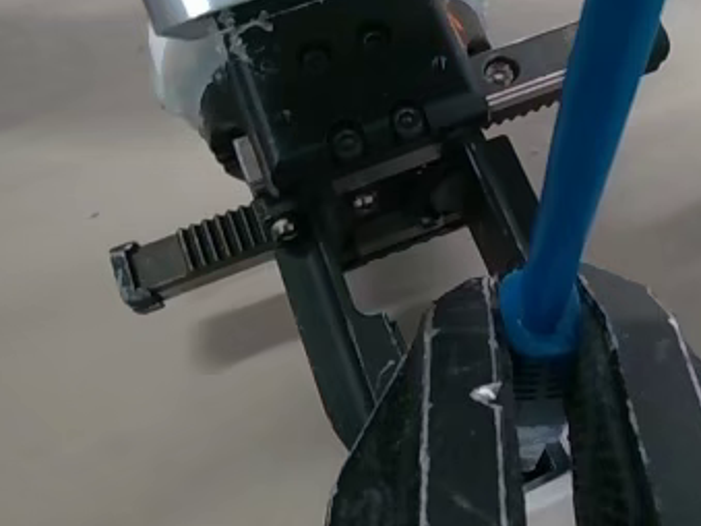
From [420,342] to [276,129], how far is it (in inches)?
2.07

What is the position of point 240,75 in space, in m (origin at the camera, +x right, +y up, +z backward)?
(-0.015, 0.027, -0.118)

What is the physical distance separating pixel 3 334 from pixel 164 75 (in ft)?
0.246

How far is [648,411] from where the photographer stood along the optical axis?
0.066 metres

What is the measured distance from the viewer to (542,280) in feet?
0.253

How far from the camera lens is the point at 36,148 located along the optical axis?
0.215 metres

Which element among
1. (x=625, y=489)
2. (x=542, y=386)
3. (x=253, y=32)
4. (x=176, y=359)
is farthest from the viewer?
(x=176, y=359)

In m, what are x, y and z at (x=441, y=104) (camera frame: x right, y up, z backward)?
(0.014, 0.024, -0.123)

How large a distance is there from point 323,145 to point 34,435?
8.5 centimetres

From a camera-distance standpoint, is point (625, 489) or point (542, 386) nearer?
point (625, 489)

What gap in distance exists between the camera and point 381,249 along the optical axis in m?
0.154

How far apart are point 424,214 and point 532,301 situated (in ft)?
0.237

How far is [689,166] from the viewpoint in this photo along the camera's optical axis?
17.3 centimetres

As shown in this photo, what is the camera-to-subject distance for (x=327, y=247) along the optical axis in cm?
13.3

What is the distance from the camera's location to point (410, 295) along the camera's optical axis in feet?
0.560

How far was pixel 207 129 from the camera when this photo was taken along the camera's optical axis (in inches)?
5.55

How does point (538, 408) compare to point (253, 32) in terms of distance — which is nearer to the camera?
point (538, 408)

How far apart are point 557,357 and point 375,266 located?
0.097 metres

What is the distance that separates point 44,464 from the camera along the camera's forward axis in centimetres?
15.9

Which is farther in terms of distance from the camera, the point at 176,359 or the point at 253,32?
the point at 176,359

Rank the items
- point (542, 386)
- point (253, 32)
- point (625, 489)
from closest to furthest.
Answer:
point (625, 489)
point (542, 386)
point (253, 32)

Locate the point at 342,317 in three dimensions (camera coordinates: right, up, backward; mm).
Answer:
(-1, -9, -132)

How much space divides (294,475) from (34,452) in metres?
0.050
